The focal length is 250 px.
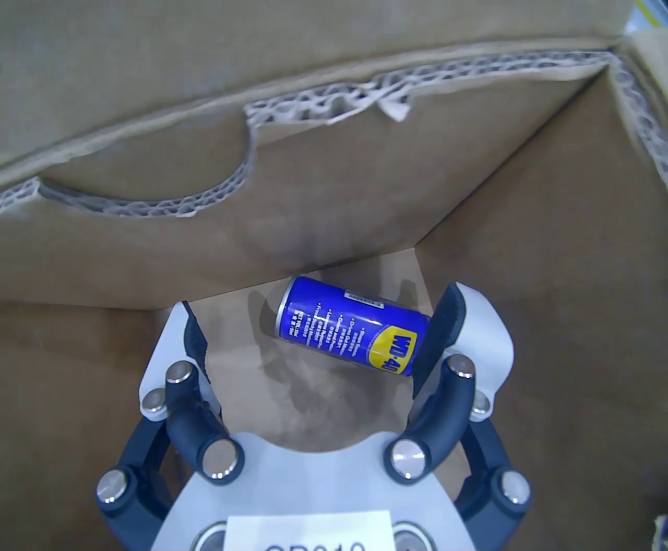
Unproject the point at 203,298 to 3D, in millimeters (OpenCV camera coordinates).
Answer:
(-102, 19, 210)

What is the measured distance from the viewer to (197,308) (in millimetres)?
210

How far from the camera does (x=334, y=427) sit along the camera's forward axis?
7.41 inches

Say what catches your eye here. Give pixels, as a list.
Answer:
- box (522, 235)

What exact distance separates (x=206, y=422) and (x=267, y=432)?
14.6 centimetres

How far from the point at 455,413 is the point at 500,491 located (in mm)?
23

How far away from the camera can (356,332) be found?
0.163m

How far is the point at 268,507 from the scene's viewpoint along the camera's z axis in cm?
5.2

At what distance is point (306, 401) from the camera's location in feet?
0.637

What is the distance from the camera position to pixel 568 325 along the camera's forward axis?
0.103m

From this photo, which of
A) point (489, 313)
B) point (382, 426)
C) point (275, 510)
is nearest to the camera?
point (275, 510)

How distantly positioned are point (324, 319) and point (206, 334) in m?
0.105

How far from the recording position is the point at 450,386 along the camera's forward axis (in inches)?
2.81

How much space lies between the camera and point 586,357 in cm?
9.7

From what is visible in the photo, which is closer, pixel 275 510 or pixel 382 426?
pixel 275 510

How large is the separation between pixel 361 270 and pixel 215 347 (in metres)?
0.132

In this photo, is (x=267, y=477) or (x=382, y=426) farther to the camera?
(x=382, y=426)

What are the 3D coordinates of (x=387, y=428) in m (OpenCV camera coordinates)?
(0.044, 0.111, 0.184)
